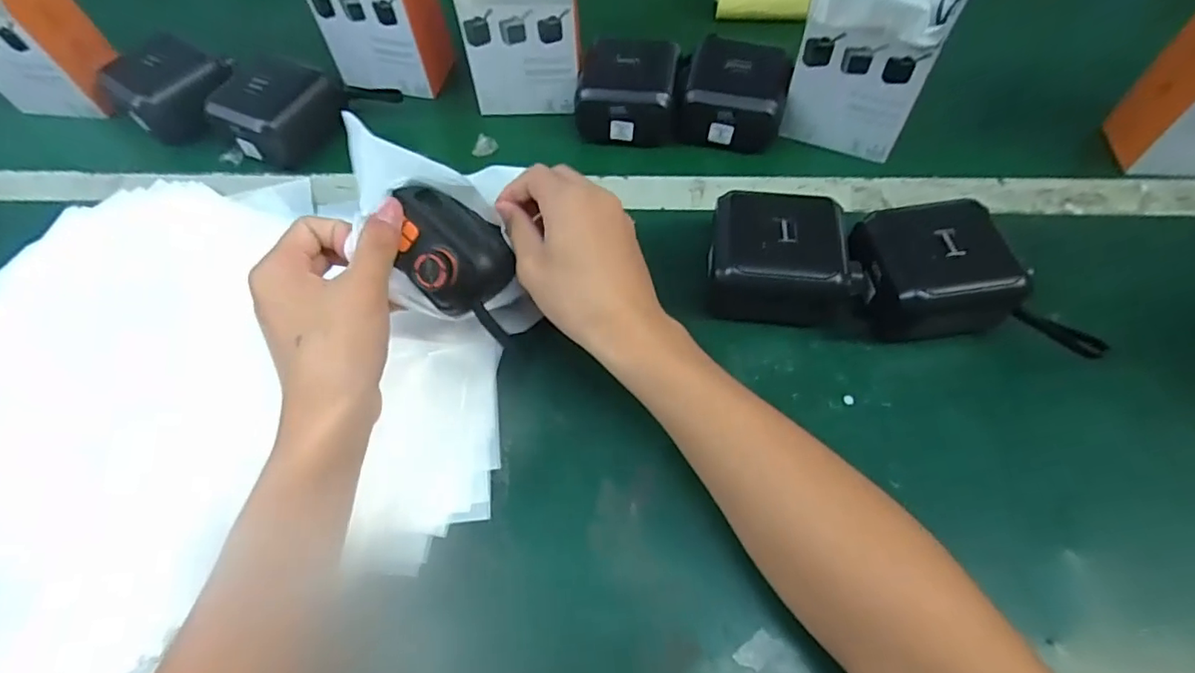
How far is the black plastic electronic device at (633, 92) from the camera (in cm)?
53.0
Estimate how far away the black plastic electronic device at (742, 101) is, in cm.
52.3
